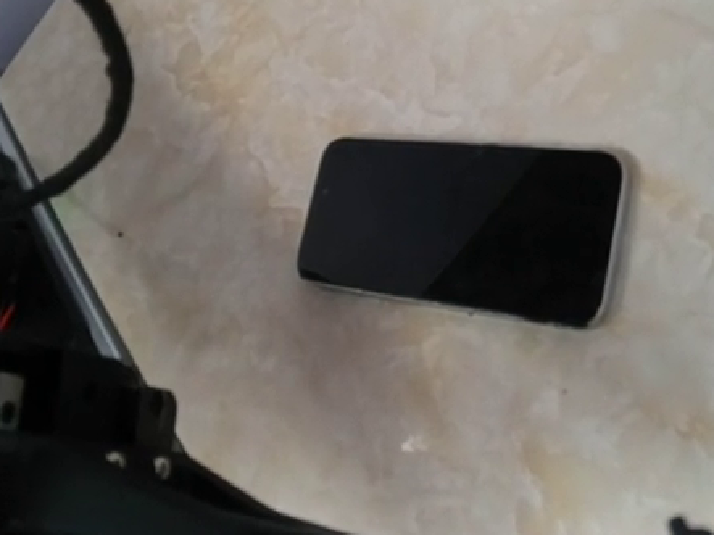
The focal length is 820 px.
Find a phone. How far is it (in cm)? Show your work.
Position in the image: (508, 231)
Endpoints: (451, 304), (474, 145)
Apparent size = √((474 − 451)² + (304 − 145)²) = 161 px
Real size ≈ 6.8 cm
Distance from the camera = focal length × real size ÷ apparent size = 820 × 6.8 ÷ 161 = 34.6 cm
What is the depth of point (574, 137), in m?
0.33
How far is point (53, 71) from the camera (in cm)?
57.7
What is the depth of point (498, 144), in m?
0.34
